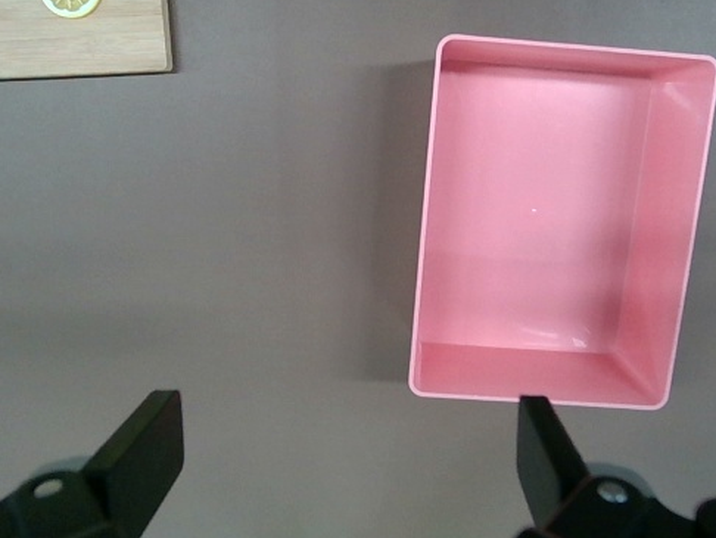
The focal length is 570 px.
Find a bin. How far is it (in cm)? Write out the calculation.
Position in the image: (676, 226)
Edge pixels: (423, 214), (695, 237)
Apparent span = √((695 − 423)² + (237 − 214)²) = 273 px
True span ≈ 25.5 cm
Distance = focal length × true span ÷ apparent span = 570 × 25.5 ÷ 273 = 53.2 cm
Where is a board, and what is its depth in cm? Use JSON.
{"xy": [6, 49], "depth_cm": 56.0}
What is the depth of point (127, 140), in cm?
58.3
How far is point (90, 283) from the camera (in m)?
0.605
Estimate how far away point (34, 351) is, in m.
0.616
